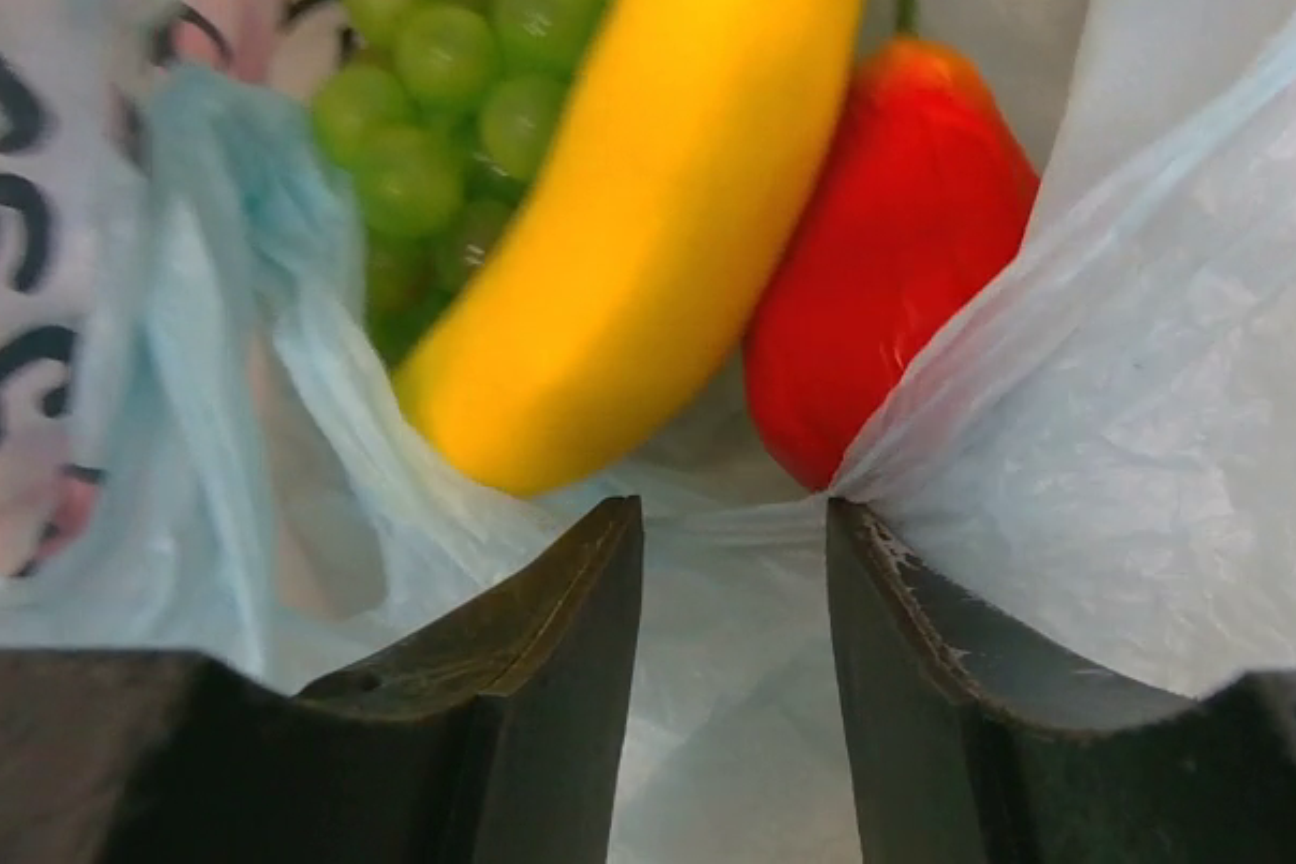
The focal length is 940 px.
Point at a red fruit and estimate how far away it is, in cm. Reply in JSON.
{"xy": [910, 230], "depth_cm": 13.0}
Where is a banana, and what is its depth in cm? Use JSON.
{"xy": [563, 397], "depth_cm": 12.6}
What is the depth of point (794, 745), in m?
0.15
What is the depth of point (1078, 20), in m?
0.17
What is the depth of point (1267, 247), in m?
0.13
